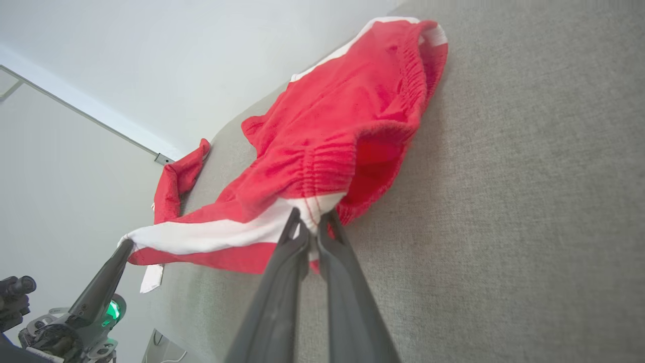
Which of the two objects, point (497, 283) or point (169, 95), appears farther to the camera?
point (169, 95)

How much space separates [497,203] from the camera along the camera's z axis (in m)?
0.111

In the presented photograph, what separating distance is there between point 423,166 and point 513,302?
0.075m

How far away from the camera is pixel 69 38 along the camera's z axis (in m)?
0.685

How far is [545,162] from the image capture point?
103mm

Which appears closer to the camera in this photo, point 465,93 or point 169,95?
point 465,93

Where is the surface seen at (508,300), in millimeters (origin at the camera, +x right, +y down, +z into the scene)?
(77, 50, 99)

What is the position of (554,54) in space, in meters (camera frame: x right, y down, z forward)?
(0.110, -0.059, 0.111)

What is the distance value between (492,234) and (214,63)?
801 mm

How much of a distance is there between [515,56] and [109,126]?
1.419 meters

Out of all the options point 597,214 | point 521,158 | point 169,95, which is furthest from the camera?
point 169,95

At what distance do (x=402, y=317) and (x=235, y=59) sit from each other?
75.2cm

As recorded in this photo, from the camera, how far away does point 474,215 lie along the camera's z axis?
0.381ft

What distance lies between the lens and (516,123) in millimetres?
114

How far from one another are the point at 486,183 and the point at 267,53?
0.675 meters

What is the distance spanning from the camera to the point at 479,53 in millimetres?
138

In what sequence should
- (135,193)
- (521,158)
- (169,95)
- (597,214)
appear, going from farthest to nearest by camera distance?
(135,193)
(169,95)
(521,158)
(597,214)

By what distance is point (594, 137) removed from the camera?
9.3 cm

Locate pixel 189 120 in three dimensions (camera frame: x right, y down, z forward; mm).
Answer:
(-531, -238, 975)

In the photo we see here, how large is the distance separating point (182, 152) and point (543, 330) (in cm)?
136.6

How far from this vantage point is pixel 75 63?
30.48 inches

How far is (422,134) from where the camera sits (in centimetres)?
14.8
